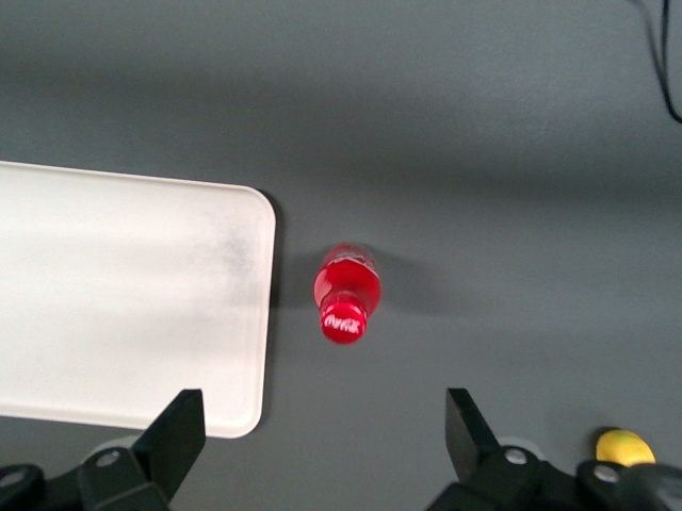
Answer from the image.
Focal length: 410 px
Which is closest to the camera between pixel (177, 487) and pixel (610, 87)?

pixel (177, 487)

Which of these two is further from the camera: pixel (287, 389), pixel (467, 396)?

pixel (287, 389)

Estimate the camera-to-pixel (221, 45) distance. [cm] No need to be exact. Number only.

39

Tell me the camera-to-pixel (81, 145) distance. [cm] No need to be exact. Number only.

40

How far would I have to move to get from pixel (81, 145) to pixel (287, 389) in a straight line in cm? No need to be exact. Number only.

32

